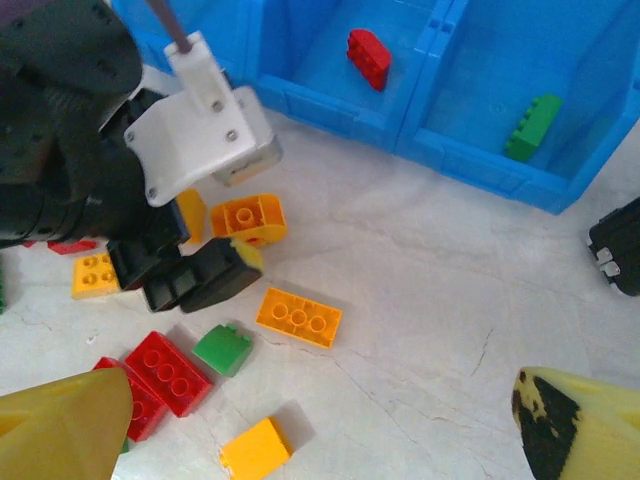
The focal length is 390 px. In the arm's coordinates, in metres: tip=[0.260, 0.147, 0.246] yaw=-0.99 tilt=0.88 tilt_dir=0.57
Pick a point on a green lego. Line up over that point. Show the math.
Green lego: at (525, 140)
Where the gripper would land: (318, 410)
Gap right in the image ≈ 0.191 m
Gap up in the image ≈ 0.222 m
Image right, in the arm's axes = (cos(yaw), sin(yaw)) = (cos(-0.99), sin(-0.99)) = (0.549, -0.836)
Image up, in the arm's axes = (-sin(yaw), cos(yaw)) = (0.836, 0.549)
Move = gap right × image right + gap up × image up = 0.191 × (0.549, -0.836) + 0.222 × (0.836, 0.549) = (0.290, -0.038) m
Target = tip + move = (0.260, 0.147) + (0.290, -0.038) = (0.550, 0.109) m
Distance to move = √(0.290² + (-0.038)²) = 0.292 m
Lined up already (within 0.02 m)? 0.292 ≥ 0.02, so no
